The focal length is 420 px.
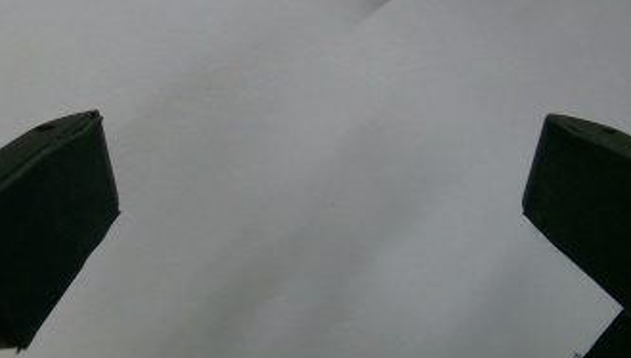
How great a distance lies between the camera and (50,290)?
0.221 feet

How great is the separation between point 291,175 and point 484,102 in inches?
3.64

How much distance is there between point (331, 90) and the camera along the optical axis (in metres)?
0.19

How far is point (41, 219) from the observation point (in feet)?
0.21

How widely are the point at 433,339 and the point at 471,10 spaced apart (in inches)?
6.08

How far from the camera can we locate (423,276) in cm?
16.0

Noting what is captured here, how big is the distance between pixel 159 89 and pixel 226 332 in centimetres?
11.0

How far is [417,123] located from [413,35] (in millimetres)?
48

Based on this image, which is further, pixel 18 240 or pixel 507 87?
pixel 507 87

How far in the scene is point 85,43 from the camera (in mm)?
193

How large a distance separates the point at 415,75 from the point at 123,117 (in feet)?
0.44

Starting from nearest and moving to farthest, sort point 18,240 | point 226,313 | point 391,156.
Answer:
point 18,240
point 226,313
point 391,156

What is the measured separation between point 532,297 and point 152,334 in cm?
14.1

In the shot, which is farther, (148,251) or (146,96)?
(146,96)

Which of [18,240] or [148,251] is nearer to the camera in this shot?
[18,240]

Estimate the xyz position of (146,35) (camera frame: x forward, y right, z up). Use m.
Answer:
(0.196, -0.083, 0.070)

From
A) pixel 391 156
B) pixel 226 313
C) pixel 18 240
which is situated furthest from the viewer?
pixel 391 156

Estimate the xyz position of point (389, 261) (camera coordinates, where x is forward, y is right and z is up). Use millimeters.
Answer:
(161, 28, -31)

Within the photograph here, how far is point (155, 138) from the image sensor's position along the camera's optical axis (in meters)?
0.18

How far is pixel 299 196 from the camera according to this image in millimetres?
169

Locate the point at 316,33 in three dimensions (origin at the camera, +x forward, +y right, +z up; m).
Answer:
(0.198, 0.000, 0.070)

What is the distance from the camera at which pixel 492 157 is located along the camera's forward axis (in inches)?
7.00

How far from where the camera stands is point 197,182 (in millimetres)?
170
